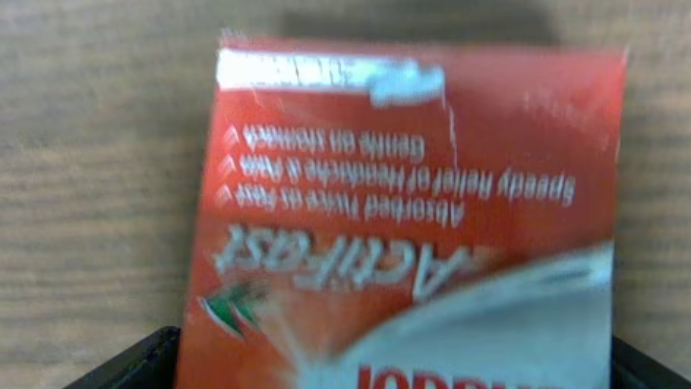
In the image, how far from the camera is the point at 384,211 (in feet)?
0.245

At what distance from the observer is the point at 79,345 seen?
124 mm

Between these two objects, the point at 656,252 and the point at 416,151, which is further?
the point at 656,252

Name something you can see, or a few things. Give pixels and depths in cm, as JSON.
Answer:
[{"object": "red Panadol box", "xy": [407, 211], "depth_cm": 7.4}]

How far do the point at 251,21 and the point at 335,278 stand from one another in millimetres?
81

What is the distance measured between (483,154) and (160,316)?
90 mm

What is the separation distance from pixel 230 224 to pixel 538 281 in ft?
0.161

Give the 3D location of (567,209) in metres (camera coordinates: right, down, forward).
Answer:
(0.034, 0.002, 0.072)

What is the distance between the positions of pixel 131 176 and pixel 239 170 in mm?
61

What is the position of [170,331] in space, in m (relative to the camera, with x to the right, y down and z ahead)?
(-0.033, 0.026, 0.093)

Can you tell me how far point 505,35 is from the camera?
112 mm

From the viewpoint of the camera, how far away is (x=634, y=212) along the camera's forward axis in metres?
0.102

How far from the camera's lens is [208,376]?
0.251ft

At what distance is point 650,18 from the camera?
0.106 meters

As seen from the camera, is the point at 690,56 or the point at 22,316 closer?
the point at 690,56

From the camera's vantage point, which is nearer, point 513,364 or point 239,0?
point 513,364

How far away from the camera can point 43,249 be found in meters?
0.129

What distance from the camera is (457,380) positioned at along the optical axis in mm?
70
